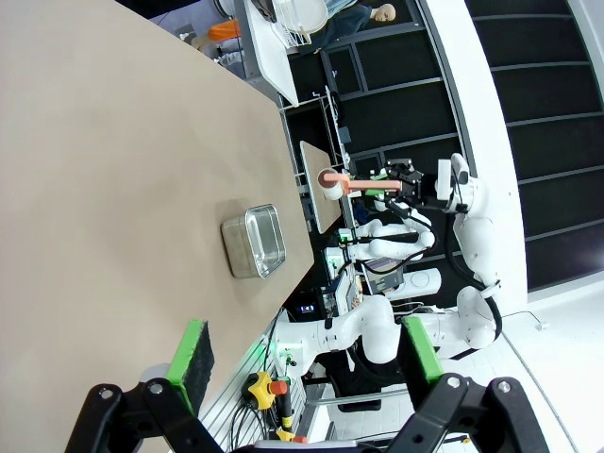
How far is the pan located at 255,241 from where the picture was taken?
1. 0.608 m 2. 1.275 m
1. 0.608 m
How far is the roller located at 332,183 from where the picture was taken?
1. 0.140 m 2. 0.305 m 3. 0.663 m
3. 0.663 m
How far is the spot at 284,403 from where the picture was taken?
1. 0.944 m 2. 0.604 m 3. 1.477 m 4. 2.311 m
1. 0.944 m
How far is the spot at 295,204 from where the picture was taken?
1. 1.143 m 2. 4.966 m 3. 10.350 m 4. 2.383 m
1. 1.143 m
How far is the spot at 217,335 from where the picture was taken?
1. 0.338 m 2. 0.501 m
2. 0.501 m
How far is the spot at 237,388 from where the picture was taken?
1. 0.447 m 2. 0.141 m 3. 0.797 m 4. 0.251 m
3. 0.797 m
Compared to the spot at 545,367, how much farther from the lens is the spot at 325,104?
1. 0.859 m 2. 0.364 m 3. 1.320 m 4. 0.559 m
3. 1.320 m
